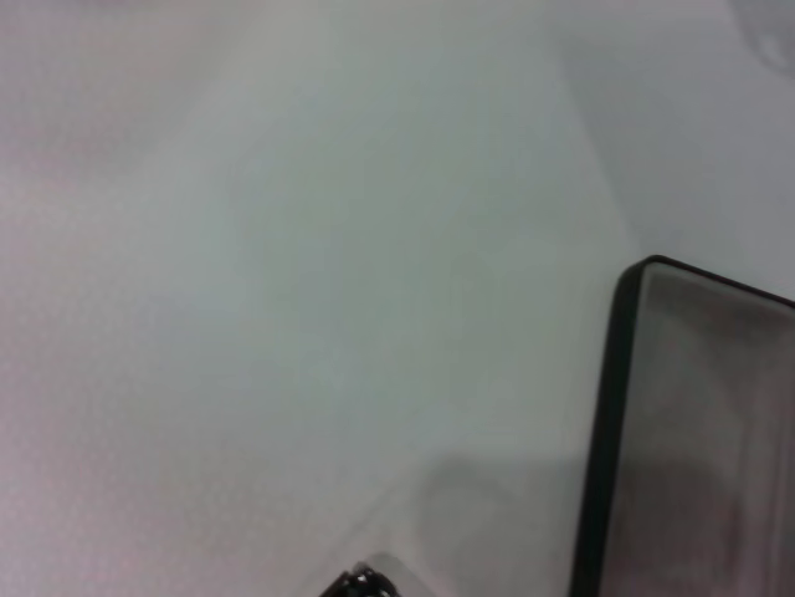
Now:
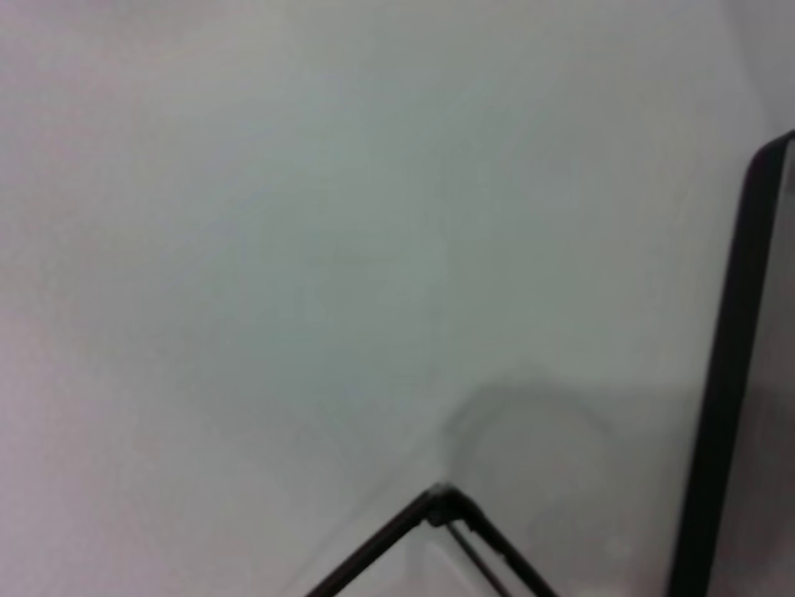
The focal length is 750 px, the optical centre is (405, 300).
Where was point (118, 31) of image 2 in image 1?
[75, 173]
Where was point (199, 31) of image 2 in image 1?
[147, 172]
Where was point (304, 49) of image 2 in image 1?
[241, 184]
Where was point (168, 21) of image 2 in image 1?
[119, 164]
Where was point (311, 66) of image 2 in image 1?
[246, 199]
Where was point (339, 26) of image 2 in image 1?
[272, 164]
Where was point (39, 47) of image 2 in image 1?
[3, 188]
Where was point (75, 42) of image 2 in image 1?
[36, 184]
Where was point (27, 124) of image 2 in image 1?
out of view
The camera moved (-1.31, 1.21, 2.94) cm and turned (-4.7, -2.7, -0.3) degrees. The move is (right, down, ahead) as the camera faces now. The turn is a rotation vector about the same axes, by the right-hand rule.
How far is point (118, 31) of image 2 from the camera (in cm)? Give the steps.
Same point in image 1: (75, 173)
Lens distortion: small
Corrected for the turn = (75, 173) rotated by (4.7, 2.7, 0.3) degrees = (112, 110)
Disparity in y = 110 − 31 = 79 px
Pixels from centre = 110 − 300 = -190 px
Depth = (focal length × move down − pixels from centre × move ahead) ÷ disparity = (750 × 1.21 − (-190) × 2.94) ÷ 79 = (907.5 − (-558.6)) ÷ 79 = 1466.1 ÷ 79 = 18.6 cm
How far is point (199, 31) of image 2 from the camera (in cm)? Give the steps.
Same point in image 1: (147, 172)
Lens distortion: small
Corrected for the turn = (147, 172) rotated by (4.7, 2.7, 0.3) degrees = (183, 109)
Disparity in y = 109 − 31 = 78 px
Pixels from centre = 109 − 300 = -191 px
Depth = (focal length × move down − pixels from centre × move ahead) ÷ disparity = (750 × 1.21 − (-191) × 2.94) ÷ 78 = (907.5 − (-561.54)) ÷ 78 = 1469.04 ÷ 78 = 18.8 cm
